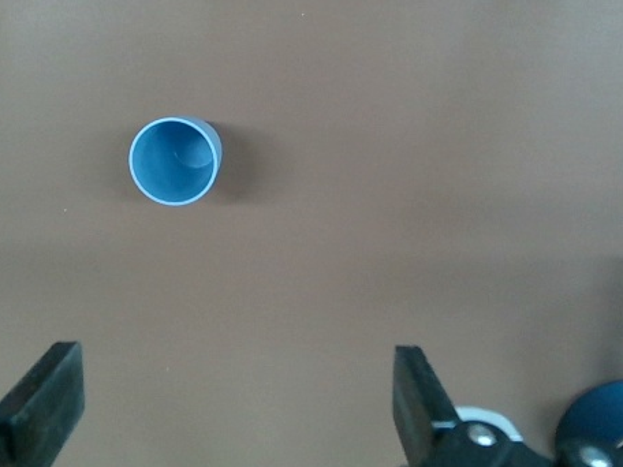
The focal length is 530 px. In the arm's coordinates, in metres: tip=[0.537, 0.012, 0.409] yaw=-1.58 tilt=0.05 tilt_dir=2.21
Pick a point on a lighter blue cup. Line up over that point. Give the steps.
Lighter blue cup: at (175, 156)
Where the gripper would land: (281, 164)
Offset right in the image: about -0.111 m
Offset up in the image: about 0.011 m
Image right, in the arm's axes = (cos(yaw), sin(yaw)) = (cos(-1.58), sin(-1.58)) = (-0.009, -1.000)
Image up, in the arm's axes = (-sin(yaw), cos(yaw)) = (1.000, -0.009)
Move = offset right * image right + offset up * image up = -0.111 * (-0.009, -1.000) + 0.011 * (1.000, -0.009) = (0.012, 0.111) m
New position = tip + move = (0.537, 0.012) + (0.012, 0.111) = (0.549, 0.123) m
Length of the move = sqrt(0.012^2 + 0.111^2) = 0.112 m
Lined up before moving (within 0.02 m)? 0.112 >= 0.02, so no
